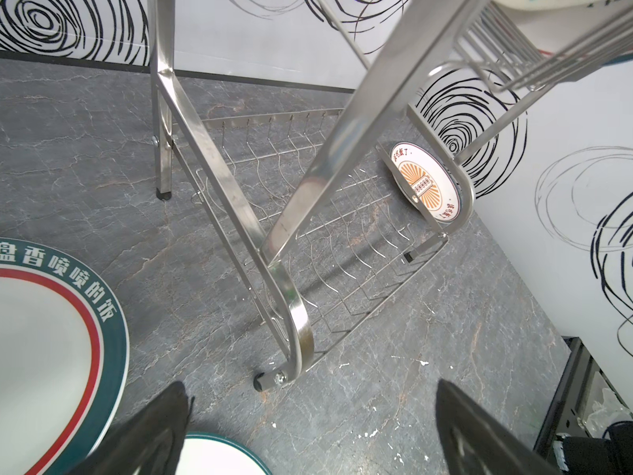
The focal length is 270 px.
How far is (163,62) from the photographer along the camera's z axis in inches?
7.54

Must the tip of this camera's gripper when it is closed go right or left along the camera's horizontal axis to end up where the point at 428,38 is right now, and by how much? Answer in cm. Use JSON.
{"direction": "right", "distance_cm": 3.0}

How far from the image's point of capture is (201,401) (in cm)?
24.0

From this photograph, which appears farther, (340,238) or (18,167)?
(340,238)

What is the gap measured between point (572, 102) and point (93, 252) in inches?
32.75

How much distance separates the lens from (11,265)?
0.692 feet

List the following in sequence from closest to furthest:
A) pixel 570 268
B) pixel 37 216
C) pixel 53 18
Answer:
pixel 37 216, pixel 53 18, pixel 570 268

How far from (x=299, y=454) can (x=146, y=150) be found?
36.5 cm

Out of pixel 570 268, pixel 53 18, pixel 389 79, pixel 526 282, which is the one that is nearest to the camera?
pixel 389 79

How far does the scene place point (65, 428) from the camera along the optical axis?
18.8cm

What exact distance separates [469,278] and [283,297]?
0.486 m

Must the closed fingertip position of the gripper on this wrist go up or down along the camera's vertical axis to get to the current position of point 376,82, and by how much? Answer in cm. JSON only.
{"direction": "up", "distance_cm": 9.5}

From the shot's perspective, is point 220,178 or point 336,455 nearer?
point 220,178

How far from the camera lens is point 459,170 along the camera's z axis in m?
0.357

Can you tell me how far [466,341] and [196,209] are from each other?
455mm

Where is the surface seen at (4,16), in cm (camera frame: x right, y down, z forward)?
(-36.4, -24.1, 30.9)

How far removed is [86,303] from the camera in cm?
22.2

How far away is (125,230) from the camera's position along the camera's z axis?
275 mm

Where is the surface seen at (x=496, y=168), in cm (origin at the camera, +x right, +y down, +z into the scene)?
(44.8, -16.2, 66.8)

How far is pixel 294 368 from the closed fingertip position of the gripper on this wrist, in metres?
0.092

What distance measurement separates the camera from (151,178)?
315 mm

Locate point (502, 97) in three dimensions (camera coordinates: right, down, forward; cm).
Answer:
(43.6, -30.6, 62.9)

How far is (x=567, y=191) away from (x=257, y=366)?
27.74 inches

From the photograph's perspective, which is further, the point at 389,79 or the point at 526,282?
the point at 526,282

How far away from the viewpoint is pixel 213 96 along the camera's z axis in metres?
0.423

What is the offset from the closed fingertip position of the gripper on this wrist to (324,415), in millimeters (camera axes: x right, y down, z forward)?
(10, 128, 191)

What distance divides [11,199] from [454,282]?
60.7cm
